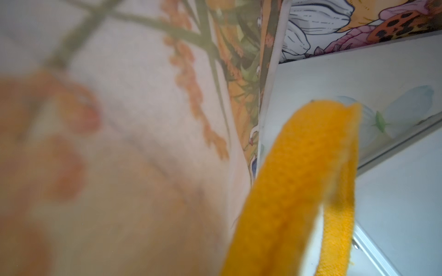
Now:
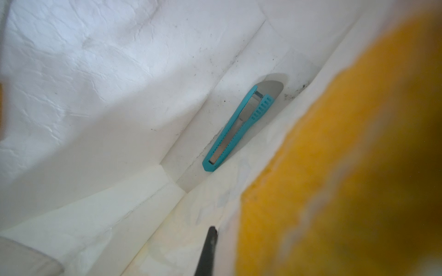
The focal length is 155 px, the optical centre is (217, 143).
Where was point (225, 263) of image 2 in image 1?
moved
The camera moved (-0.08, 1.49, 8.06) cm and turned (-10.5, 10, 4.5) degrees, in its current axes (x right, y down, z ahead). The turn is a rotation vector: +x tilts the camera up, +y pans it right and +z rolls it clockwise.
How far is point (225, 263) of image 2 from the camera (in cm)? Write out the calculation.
Match in image 1: it moved, so can't triangulate
Estimated depth ≈ 6.6 cm
